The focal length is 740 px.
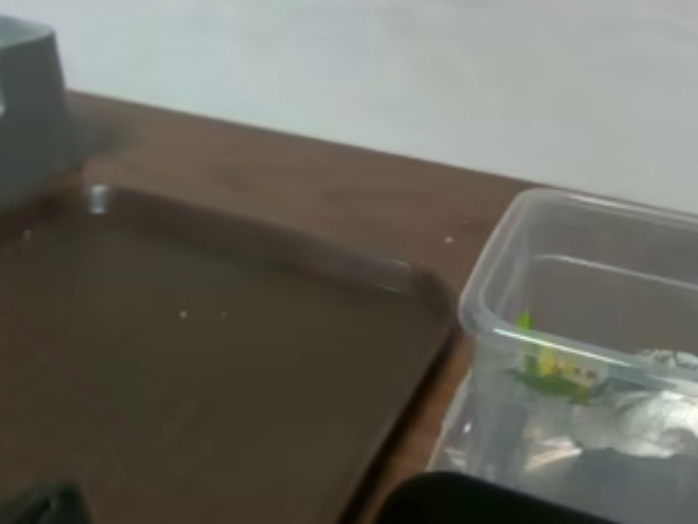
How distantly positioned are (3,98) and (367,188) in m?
0.257

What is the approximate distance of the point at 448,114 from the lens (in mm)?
608

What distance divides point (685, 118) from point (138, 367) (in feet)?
1.392

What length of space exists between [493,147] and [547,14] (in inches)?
4.55

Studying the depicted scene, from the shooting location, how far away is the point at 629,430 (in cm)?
26.7

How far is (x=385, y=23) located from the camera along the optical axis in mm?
594

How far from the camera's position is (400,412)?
347mm

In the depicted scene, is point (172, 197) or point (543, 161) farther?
point (543, 161)

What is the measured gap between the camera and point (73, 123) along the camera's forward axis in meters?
0.581

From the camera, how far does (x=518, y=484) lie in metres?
0.298

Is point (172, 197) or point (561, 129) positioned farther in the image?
point (561, 129)

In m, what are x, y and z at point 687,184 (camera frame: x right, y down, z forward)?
(0.270, -0.062, 0.555)

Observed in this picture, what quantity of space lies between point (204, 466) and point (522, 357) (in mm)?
153

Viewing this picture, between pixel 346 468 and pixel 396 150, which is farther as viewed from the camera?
pixel 396 150

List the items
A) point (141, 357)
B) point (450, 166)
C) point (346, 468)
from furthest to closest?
point (450, 166) → point (141, 357) → point (346, 468)

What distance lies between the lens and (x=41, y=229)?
50.4 centimetres

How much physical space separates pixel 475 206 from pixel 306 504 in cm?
31.2

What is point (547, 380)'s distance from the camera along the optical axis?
0.262 meters

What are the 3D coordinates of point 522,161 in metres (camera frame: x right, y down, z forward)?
(0.146, -0.084, 0.600)

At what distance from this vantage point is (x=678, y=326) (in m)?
0.343

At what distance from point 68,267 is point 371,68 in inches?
11.53

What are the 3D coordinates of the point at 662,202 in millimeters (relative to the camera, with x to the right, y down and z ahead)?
(255, -49, 570)

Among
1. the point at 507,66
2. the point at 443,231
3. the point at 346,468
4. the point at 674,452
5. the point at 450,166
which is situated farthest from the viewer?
the point at 450,166
